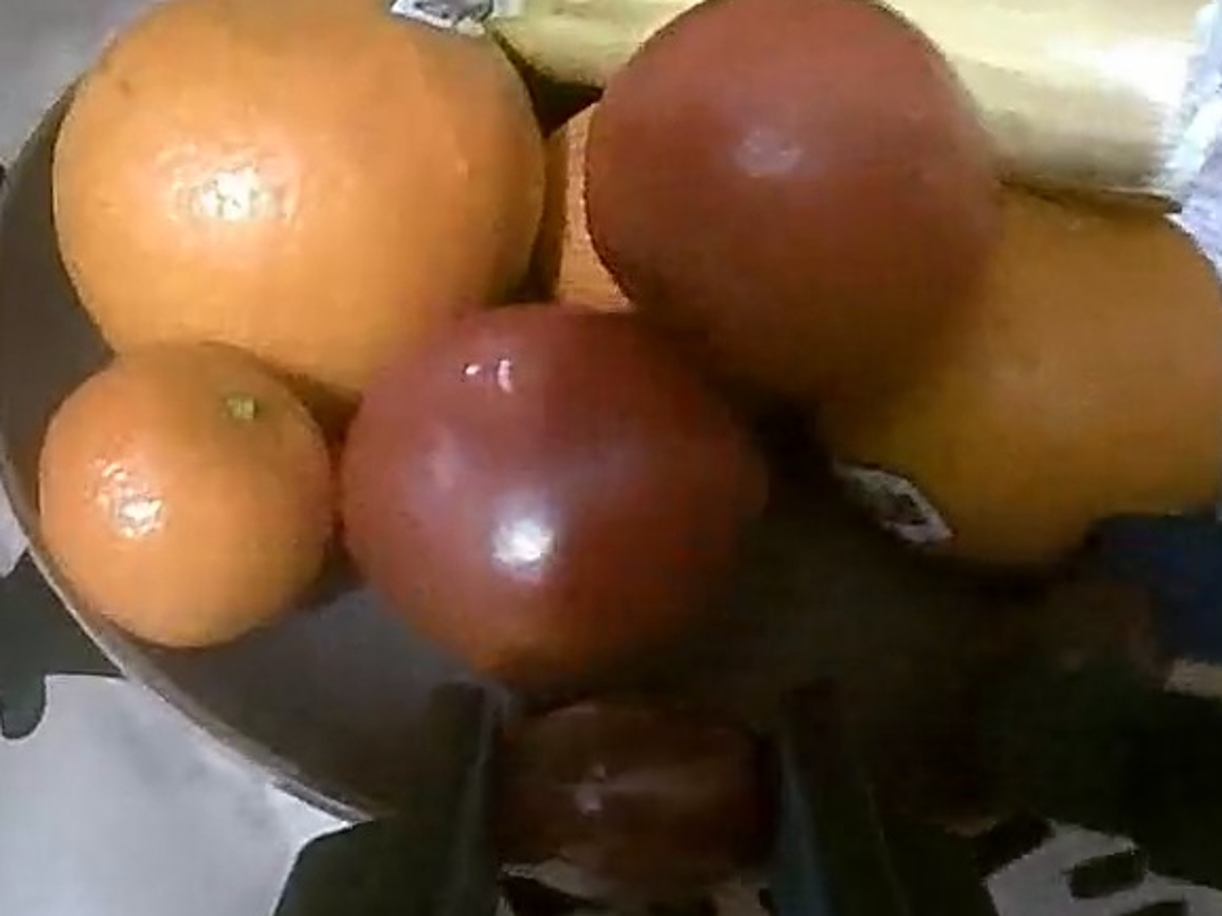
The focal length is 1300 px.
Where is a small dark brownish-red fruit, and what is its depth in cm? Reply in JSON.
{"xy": [788, 159], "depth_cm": 12.9}
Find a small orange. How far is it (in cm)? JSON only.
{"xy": [191, 484], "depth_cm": 13.0}
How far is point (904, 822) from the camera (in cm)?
9.7
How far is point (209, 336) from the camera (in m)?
0.149
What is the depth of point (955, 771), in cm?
15.1
